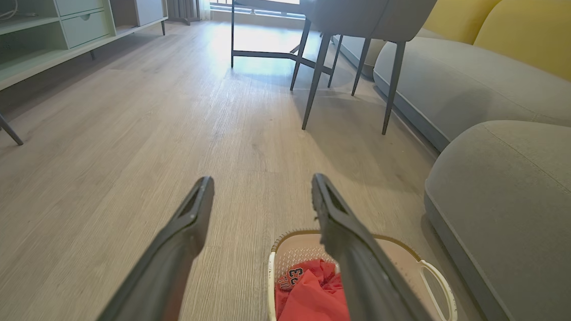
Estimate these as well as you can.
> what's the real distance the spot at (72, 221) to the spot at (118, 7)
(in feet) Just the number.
5.9
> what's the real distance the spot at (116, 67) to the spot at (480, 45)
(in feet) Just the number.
8.0
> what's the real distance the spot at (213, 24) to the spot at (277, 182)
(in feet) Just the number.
9.6
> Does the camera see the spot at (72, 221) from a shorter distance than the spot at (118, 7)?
Yes
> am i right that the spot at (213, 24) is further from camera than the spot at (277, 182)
Yes
